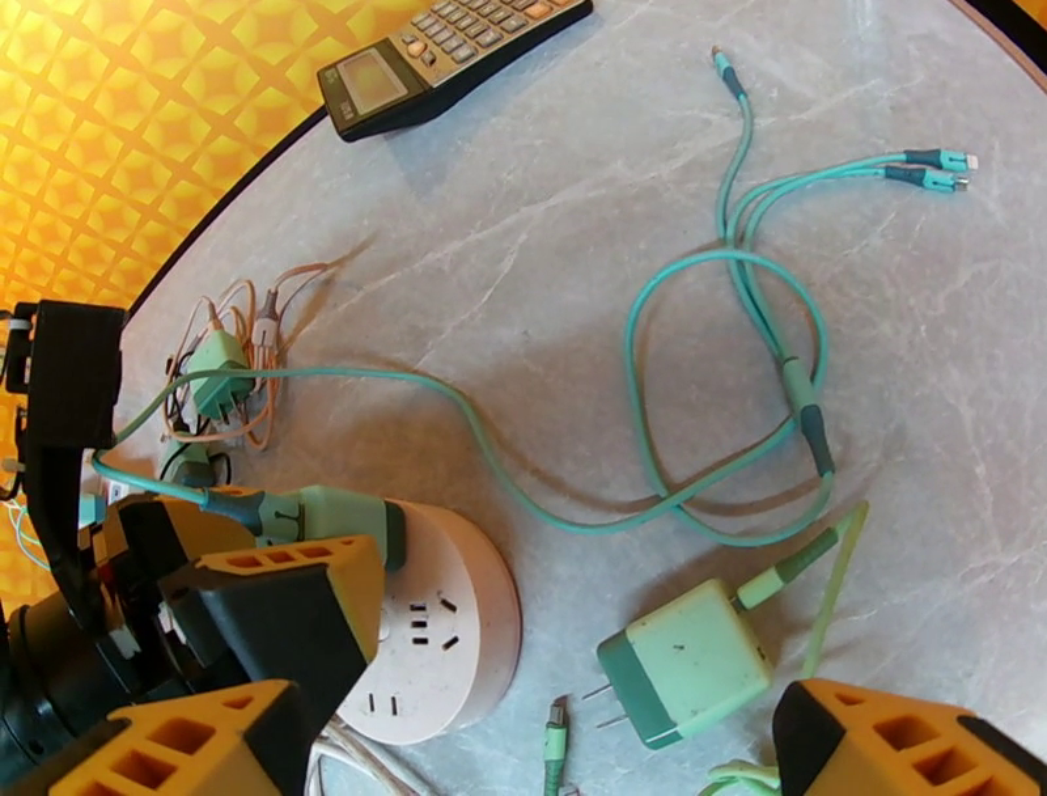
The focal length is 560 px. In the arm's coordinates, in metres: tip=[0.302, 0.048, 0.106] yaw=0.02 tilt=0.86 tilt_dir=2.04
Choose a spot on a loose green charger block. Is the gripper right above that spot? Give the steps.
Loose green charger block: at (681, 661)
Going straight down, the gripper lands at: (658, 652)
Offset right in the picture ≈ 0.007 m
Offset up in the picture ≈ -0.003 m
Picture right, in the arm's axes = (cos(yaw), sin(yaw)) = (cos(0.02), sin(0.02)) = (1.000, 0.020)
Picture up, in the arm's axes = (-sin(yaw), cos(yaw)) = (-0.020, 1.000)
Move = offset right × picture right + offset up × picture up = 0.007 × (1.000, 0.020) + (-0.003) × (-0.020, 1.000) = (0.007, -0.003) m
Goal = tip + move = (0.302, 0.048) + (0.007, -0.003) = (0.309, 0.045) m
Distance to move = √(0.007² + (-0.003)²) = 0.008 m
Lined up (within 0.02 m)? 0.008 < 0.02, so yes
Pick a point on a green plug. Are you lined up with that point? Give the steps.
Green plug: at (334, 513)
Going straight down, the gripper lands at: (658, 652)
Offset right in the picture ≈ -0.099 m
Offset up in the picture ≈ 0.043 m
Picture right, in the arm's axes = (cos(yaw), sin(yaw)) = (cos(0.02), sin(0.02)) = (1.000, 0.020)
Picture up, in the arm's axes = (-sin(yaw), cos(yaw)) = (-0.020, 1.000)
Move = offset right × picture right + offset up × picture up = -0.099 × (1.000, 0.020) + 0.043 × (-0.020, 1.000) = (-0.100, 0.041) m
Goal = tip + move = (0.302, 0.048) + (-0.100, 0.041) = (0.202, 0.089) m
Distance to move = √((-0.100)² + 0.041²) = 0.108 m
Lined up (within 0.02 m)? 0.108 ≥ 0.02, so no
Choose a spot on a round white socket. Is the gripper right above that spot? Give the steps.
Round white socket: at (439, 629)
Going straight down, the gripper lands at: (658, 652)
Offset right in the picture ≈ -0.079 m
Offset up in the picture ≈ 0.005 m
Picture right, in the arm's axes = (cos(yaw), sin(yaw)) = (cos(0.02), sin(0.02)) = (1.000, 0.020)
Picture up, in the arm's axes = (-sin(yaw), cos(yaw)) = (-0.020, 1.000)
Move = offset right × picture right + offset up × picture up = -0.079 × (1.000, 0.020) + 0.005 × (-0.020, 1.000) = (-0.079, 0.003) m
Goal = tip + move = (0.302, 0.048) + (-0.079, 0.003) = (0.223, 0.051) m
Distance to move = √((-0.079)² + 0.003²) = 0.079 m
Lined up (within 0.02 m)? 0.079 ≥ 0.02, so no
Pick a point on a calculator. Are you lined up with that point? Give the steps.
Calculator: at (445, 53)
Going straight down, the gripper lands at: (658, 652)
Offset right in the picture ≈ -0.106 m
Offset up in the picture ≈ 0.340 m
Picture right, in the arm's axes = (cos(yaw), sin(yaw)) = (cos(0.02), sin(0.02)) = (1.000, 0.020)
Picture up, in the arm's axes = (-sin(yaw), cos(yaw)) = (-0.020, 1.000)
Move = offset right × picture right + offset up × picture up = -0.106 × (1.000, 0.020) + 0.340 × (-0.020, 1.000) = (-0.113, 0.338) m
Goal = tip + move = (0.302, 0.048) + (-0.113, 0.338) = (0.189, 0.386) m
Distance to move = √((-0.113)² + 0.338²) = 0.356 m
Lined up (within 0.02 m)? 0.356 ≥ 0.02, so no
